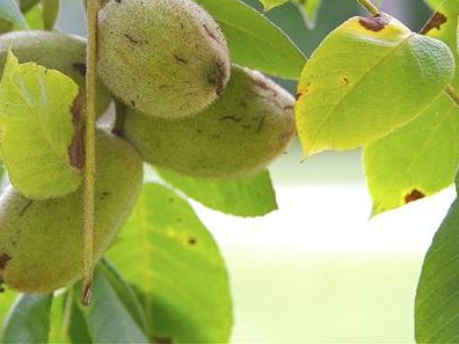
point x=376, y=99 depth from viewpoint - 0.46 meters
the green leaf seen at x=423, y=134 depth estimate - 0.52 meters
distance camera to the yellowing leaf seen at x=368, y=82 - 0.46 meters
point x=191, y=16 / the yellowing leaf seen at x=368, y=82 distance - 0.06 meters
